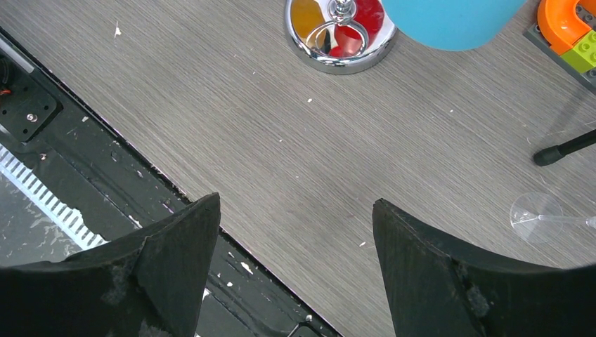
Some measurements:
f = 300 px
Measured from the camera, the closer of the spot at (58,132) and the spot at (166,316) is the spot at (166,316).
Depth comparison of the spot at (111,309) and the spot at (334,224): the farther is the spot at (334,224).
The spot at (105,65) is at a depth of 40.2 centimeters.
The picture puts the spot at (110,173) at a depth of 38.5 centimeters.
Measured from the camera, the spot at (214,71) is 39.2 centimeters away.
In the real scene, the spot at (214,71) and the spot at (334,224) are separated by 24.7 centimeters, point to point.
